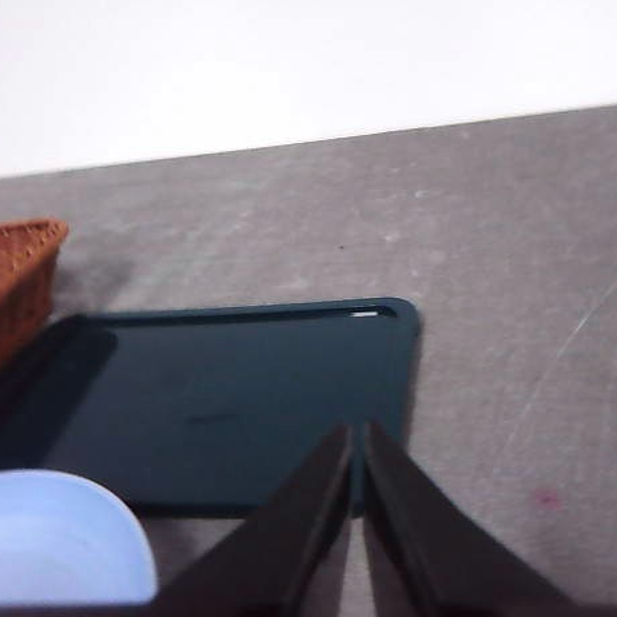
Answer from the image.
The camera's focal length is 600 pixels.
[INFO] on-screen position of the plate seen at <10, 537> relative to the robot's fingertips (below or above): below
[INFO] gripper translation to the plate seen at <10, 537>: 0.16 m left, 0.13 m down, 0.11 m forward
